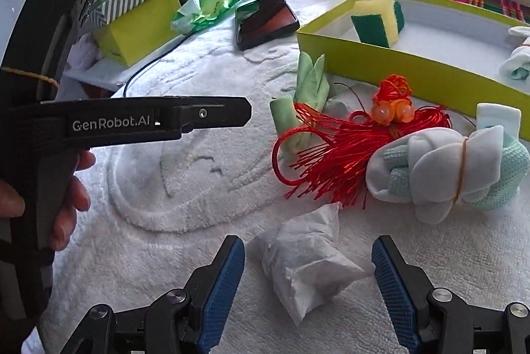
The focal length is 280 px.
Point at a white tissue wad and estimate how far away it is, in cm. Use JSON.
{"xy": [303, 264], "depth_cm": 10.2}
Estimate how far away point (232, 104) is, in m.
0.158
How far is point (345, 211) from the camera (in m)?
0.140
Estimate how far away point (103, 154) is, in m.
0.222
